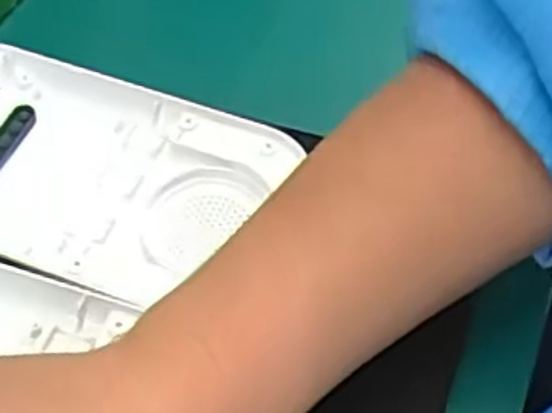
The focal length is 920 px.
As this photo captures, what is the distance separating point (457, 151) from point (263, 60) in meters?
0.814

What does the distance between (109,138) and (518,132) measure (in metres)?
0.190

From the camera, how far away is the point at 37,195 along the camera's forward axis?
37.4 centimetres

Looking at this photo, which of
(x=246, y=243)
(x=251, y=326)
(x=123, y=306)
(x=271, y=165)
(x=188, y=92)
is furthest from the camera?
(x=188, y=92)

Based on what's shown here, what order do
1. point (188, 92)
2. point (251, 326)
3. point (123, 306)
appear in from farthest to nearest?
point (188, 92), point (123, 306), point (251, 326)

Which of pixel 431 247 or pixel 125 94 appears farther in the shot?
pixel 125 94

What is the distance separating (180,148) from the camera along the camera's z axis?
1.249 ft

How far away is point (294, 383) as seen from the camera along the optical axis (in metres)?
0.265

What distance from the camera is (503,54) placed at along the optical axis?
0.914 feet

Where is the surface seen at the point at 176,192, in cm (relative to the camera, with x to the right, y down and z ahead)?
(-4.1, -0.6, 37.3)

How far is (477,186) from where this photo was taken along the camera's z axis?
0.277 metres

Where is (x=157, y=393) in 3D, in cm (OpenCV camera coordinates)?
(-3.2, 5.1, 25.0)

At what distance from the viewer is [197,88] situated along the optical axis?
3.568 ft

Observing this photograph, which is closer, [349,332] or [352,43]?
[349,332]

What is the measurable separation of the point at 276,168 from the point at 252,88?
74.2cm

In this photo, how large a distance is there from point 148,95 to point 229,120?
0.038 m

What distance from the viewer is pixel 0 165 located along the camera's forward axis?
381 millimetres

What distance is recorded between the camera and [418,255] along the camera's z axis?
27.6 cm

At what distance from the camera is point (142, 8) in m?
0.979

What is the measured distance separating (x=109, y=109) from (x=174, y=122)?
0.113 ft

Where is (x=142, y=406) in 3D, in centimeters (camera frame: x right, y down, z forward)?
(-3.6, 5.4, 24.8)

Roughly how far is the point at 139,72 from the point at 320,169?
0.771 m

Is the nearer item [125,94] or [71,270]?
[71,270]
